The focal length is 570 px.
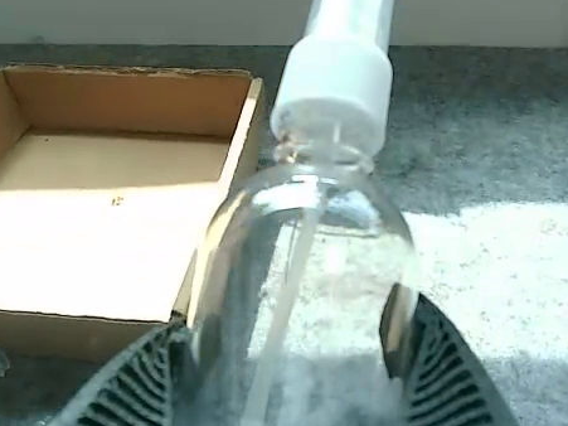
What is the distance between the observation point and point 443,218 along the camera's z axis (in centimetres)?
29.5

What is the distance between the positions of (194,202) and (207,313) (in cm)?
20.2

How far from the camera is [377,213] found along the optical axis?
0.354ft

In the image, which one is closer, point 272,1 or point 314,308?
point 314,308

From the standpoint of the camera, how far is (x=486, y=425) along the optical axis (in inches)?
3.35

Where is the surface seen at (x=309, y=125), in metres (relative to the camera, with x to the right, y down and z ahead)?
(0.005, -0.018, 0.115)

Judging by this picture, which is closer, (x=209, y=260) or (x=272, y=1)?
(x=209, y=260)

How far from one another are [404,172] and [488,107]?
0.317ft

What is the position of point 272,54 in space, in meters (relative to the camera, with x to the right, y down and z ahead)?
(-0.009, -0.122, 0.436)

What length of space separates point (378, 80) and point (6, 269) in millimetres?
220

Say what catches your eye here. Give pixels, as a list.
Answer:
- clear plastic bottle (299, 246)

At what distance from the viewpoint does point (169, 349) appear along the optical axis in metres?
0.110

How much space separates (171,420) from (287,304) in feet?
0.092

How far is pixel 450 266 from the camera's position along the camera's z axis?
0.270 metres

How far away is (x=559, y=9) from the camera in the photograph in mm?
422

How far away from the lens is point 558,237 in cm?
28.2

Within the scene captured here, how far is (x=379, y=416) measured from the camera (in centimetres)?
9.9

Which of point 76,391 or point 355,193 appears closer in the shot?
point 355,193
